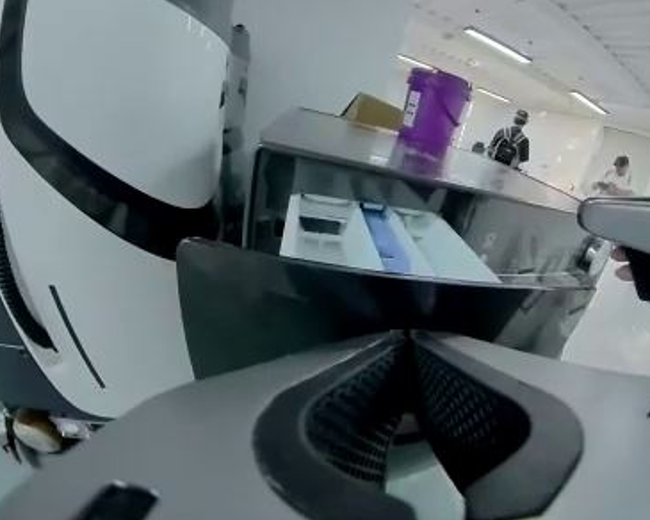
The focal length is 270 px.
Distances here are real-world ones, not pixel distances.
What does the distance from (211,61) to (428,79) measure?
446 mm

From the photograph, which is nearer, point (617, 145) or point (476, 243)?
point (476, 243)

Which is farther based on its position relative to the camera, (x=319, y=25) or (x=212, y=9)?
(x=319, y=25)

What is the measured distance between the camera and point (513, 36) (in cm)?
221.3

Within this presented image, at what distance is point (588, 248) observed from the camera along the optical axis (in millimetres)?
281

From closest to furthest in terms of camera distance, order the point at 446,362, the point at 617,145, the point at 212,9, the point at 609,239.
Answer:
the point at 446,362 → the point at 609,239 → the point at 212,9 → the point at 617,145

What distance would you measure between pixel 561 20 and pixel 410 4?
2.12 metres

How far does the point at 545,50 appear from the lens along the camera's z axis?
6.928 ft

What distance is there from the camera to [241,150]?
1355 mm

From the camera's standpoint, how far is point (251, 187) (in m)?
0.22

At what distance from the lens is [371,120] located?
1.01 metres

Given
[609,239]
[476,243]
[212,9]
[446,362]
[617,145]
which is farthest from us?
[617,145]

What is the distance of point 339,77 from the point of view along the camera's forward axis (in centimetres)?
132.4

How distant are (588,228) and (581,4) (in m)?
3.25

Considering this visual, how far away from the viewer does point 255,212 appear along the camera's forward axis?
23.5 cm

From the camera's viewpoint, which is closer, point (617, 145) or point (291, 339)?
point (291, 339)

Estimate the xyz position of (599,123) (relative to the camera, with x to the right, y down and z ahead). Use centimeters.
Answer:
(544.2, -252.9, 308.7)

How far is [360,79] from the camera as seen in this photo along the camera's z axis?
1340mm

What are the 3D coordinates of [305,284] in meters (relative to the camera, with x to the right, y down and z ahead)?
(-0.008, 0.009, 0.109)

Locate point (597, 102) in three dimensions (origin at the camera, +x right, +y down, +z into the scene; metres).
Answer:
(4.827, -2.669, 2.636)

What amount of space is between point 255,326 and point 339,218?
0.451 ft

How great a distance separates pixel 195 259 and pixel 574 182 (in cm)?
662.1

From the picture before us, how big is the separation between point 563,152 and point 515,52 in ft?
10.55
